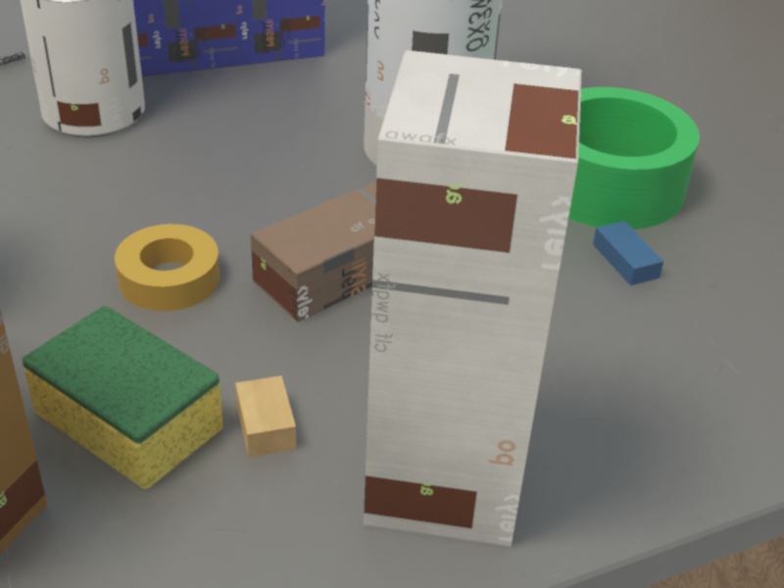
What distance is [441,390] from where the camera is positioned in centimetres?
47.7

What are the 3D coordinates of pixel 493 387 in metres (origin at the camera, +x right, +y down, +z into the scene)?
(0.043, 0.039, 0.471)

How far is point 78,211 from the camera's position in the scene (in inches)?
28.76

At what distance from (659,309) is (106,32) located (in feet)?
1.334

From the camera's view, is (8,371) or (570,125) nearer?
(570,125)

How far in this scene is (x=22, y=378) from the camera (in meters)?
0.610

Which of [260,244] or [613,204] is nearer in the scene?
[260,244]

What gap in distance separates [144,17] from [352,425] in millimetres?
406

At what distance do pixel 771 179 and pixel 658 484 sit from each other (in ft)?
1.034

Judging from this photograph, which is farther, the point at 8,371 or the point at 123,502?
the point at 123,502

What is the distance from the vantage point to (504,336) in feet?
1.484

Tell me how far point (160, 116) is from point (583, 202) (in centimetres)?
31.9

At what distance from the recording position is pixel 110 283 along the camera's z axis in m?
0.675

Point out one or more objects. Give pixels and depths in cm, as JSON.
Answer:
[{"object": "block", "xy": [266, 416], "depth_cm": 57.2}, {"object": "box", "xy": [464, 287], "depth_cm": 43.9}]

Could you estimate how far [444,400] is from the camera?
480 mm

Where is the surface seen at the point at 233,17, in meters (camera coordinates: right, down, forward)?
(-0.122, -0.213, 0.861)

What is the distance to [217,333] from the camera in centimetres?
64.4

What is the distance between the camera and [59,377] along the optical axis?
55.6 centimetres
